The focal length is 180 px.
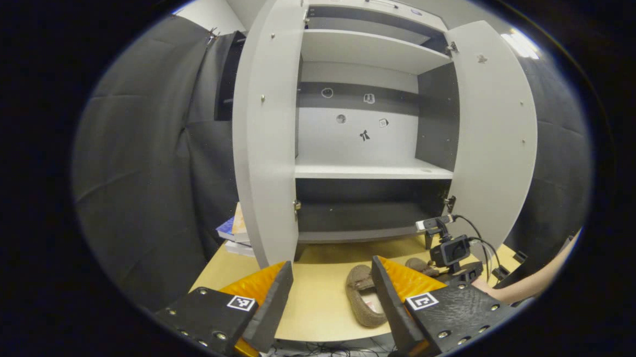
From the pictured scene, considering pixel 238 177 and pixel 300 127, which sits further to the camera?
pixel 300 127

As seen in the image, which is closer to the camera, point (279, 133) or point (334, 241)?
point (279, 133)

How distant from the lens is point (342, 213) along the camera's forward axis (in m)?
0.590

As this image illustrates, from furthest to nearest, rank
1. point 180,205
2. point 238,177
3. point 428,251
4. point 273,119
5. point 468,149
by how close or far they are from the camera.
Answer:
point 180,205
point 428,251
point 468,149
point 273,119
point 238,177

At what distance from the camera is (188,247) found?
67.9 centimetres

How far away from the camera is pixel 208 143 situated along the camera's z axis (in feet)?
2.490

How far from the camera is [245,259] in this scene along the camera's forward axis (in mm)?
497

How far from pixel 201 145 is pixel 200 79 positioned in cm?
42.8

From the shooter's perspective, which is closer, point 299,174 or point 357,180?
point 299,174

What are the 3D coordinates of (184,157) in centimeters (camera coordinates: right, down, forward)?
(-69.5, -11.9, 70.4)

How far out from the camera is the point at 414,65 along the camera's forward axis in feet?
1.435

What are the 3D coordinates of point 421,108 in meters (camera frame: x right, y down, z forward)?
(0.405, -0.313, 0.549)

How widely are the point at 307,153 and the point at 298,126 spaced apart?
12.1 cm

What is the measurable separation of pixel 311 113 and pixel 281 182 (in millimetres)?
417

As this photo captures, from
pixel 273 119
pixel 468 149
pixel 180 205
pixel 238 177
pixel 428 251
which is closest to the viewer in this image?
pixel 238 177

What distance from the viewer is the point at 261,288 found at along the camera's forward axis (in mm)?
96

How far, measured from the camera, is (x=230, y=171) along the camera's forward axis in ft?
2.680

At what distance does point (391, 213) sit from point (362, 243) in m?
0.164

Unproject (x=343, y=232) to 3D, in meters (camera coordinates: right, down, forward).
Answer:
(0.074, 0.182, 0.488)

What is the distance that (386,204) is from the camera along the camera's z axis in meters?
0.644

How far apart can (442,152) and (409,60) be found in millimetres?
394

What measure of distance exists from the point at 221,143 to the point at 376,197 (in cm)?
78.9

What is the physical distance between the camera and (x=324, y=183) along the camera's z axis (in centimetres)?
66.8
